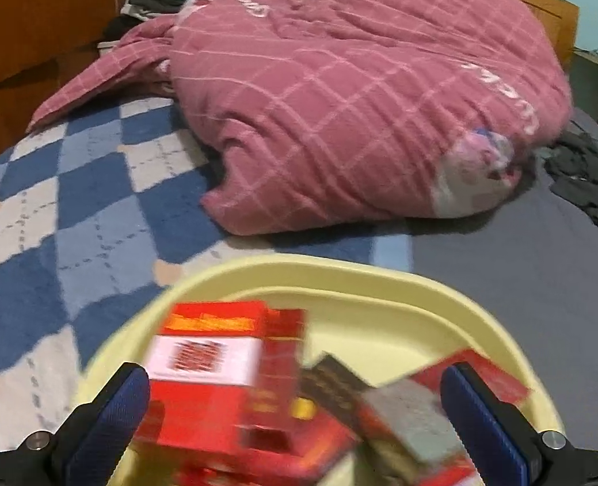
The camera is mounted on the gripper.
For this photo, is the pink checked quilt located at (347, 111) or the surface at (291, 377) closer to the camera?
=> The surface at (291, 377).
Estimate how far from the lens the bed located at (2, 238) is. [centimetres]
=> 29.2 centimetres.
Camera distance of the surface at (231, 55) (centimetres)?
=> 32.2 centimetres.
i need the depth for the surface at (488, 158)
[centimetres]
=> 28.2 centimetres.
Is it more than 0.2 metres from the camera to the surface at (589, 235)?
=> Yes.
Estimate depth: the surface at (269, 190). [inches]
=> 10.8 inches.
